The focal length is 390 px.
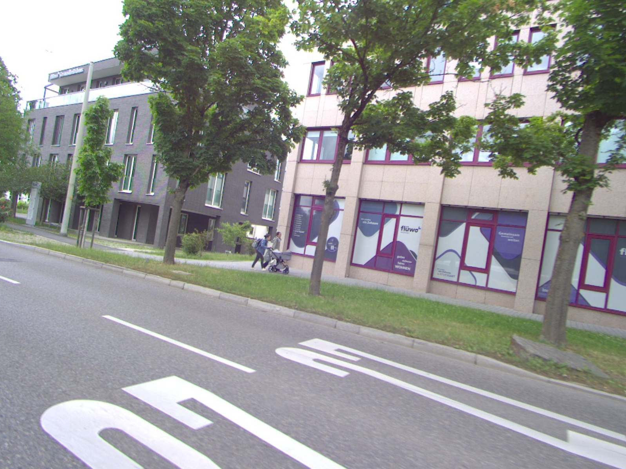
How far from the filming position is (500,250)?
14593 mm

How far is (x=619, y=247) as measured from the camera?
12687mm

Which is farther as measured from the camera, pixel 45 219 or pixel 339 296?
pixel 45 219

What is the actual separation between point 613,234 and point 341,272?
10.0 m

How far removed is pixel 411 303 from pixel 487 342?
3.69 meters

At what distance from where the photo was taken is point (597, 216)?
42.7ft

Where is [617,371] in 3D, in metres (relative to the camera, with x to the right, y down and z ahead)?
(4.96, 2.15, 6.28)

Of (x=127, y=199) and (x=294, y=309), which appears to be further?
(x=127, y=199)

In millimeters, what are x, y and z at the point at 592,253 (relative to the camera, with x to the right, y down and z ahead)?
(9391, 612, 13071)

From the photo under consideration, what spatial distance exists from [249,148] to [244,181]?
60.6ft

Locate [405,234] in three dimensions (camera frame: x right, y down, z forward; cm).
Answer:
(396, 0, 1670)

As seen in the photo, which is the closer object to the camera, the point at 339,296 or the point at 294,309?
the point at 294,309

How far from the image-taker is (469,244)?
15.2 metres

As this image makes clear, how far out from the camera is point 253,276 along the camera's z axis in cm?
1213

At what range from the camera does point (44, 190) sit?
2664cm

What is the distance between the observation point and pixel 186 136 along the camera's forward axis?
12857mm

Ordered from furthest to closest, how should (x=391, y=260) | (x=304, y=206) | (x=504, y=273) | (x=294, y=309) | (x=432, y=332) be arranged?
(x=304, y=206) → (x=391, y=260) → (x=504, y=273) → (x=294, y=309) → (x=432, y=332)

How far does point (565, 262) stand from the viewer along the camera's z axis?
7.69m

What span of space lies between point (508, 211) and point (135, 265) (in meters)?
13.1

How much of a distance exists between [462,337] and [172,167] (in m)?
9.92

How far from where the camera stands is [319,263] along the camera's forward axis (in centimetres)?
1025

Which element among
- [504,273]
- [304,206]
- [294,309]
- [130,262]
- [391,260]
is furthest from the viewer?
[304,206]

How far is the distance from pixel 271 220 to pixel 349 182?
18036 millimetres
